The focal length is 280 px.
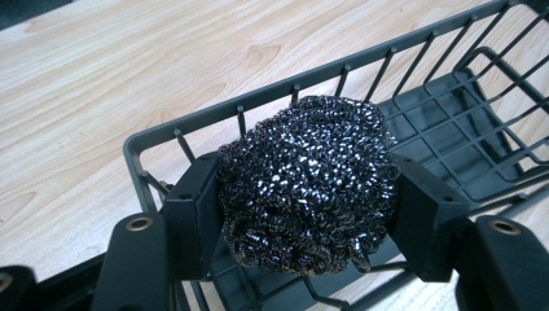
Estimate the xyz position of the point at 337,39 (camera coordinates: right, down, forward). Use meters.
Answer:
(0.062, -0.115, 0.276)

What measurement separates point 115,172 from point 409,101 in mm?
220

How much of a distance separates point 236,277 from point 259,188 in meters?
0.103

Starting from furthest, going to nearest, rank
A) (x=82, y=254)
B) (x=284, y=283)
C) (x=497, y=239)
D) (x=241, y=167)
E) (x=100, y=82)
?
(x=100, y=82) > (x=82, y=254) > (x=284, y=283) > (x=241, y=167) > (x=497, y=239)

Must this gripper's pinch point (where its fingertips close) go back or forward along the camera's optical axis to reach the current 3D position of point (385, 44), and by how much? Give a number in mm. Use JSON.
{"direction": "forward", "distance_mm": 20}

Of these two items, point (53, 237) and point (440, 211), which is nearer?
point (440, 211)

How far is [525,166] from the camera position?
222 millimetres

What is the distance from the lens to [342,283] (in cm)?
17.0

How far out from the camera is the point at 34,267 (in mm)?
179

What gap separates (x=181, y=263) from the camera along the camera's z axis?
0.247ft

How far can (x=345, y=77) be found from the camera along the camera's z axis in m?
0.124

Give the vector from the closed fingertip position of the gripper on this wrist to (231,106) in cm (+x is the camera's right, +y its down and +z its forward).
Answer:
(-2.8, -2.8, 0.3)

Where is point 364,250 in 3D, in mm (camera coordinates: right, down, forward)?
(25, 27, 79)

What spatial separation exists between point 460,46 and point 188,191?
31.4cm

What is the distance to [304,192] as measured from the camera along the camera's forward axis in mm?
72

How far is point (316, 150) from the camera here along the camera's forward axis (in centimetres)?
7.6

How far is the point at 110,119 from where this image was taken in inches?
8.97

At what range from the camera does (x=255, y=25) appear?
280mm

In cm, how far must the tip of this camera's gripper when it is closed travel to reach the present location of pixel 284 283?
8.2

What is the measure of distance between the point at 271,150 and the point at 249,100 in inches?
1.84

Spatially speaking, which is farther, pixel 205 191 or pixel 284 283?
pixel 284 283

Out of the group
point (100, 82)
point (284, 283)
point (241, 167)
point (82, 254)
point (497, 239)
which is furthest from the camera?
point (100, 82)

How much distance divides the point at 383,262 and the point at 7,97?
0.319 metres

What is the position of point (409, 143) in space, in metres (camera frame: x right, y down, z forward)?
(0.091, -0.009, 0.189)

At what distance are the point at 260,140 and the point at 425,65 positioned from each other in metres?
0.250

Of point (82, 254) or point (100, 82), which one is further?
point (100, 82)

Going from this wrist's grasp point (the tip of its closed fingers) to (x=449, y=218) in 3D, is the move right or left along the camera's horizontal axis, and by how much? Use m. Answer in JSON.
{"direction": "right", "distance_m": 0.034}
